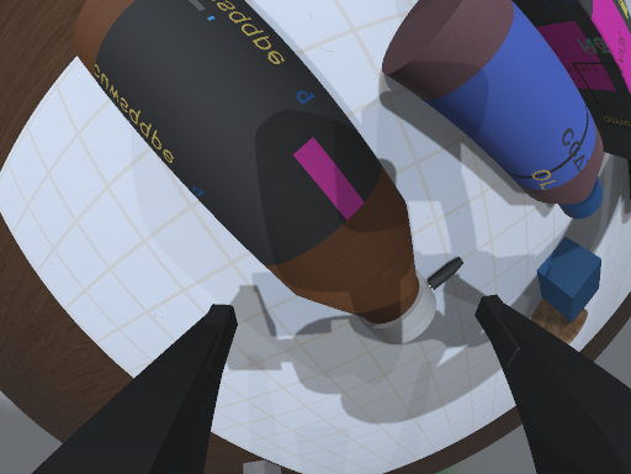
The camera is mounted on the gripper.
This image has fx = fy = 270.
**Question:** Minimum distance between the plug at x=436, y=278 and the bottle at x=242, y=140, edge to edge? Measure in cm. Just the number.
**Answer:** 1.6

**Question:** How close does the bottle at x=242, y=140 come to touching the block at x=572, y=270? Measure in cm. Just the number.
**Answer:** 11.2

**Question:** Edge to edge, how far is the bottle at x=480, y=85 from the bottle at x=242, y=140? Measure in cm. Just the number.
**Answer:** 2.0

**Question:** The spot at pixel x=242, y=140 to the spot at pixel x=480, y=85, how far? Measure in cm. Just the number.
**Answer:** 6.2

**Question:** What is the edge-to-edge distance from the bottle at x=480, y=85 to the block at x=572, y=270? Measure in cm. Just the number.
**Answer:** 5.1

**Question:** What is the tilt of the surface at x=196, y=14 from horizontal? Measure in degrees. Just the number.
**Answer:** 26

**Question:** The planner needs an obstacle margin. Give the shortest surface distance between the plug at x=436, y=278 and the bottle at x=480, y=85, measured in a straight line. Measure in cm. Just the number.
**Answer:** 4.7

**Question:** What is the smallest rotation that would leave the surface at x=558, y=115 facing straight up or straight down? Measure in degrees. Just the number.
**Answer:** 15

